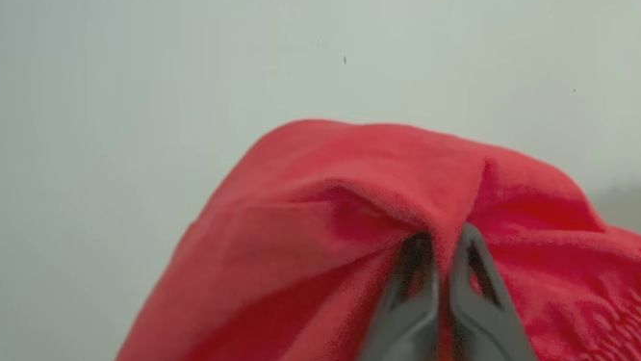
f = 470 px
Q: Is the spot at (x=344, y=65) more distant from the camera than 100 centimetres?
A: Nope
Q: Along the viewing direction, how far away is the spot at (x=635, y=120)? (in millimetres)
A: I'd say 1027 millimetres.
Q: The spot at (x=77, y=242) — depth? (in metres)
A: Roughly 0.524 metres from the viewpoint.
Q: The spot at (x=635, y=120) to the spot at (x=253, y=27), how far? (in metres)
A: 0.969 metres or so.
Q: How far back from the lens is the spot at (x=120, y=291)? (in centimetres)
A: 55.9 centimetres, roughly.
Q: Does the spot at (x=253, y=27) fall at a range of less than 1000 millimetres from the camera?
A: Yep
